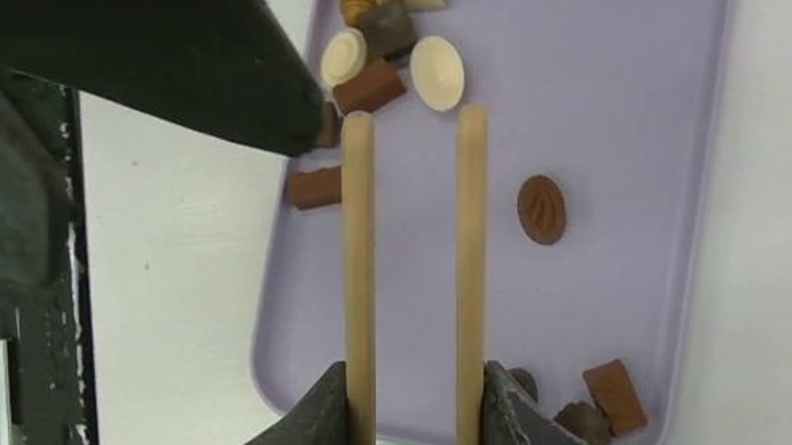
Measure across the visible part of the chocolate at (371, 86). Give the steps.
Real size ≈ 3.6 cm
Edges: (338, 107), (396, 72)
Size in pixels = √((396 - 338)² + (107 - 72)²) = 68 px
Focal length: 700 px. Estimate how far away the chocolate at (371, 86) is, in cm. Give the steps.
Depth = focal length × real size / size in pixels = 700 × 3.6 / 68 = 37.1 cm
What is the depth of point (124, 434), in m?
0.396
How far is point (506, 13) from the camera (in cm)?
37.8
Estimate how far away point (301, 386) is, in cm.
38.3
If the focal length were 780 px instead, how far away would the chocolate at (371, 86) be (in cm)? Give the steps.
Depth = focal length × real size / size in pixels = 780 × 3.6 / 68 = 41.3 cm
